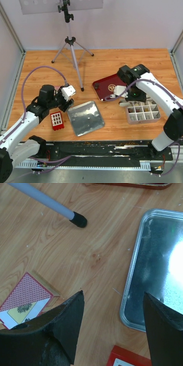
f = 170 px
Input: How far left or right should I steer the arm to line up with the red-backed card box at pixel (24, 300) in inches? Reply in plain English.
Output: My estimate is 5.6 inches left.
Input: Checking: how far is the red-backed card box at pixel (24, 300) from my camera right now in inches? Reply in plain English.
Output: About 10.3 inches from the camera.
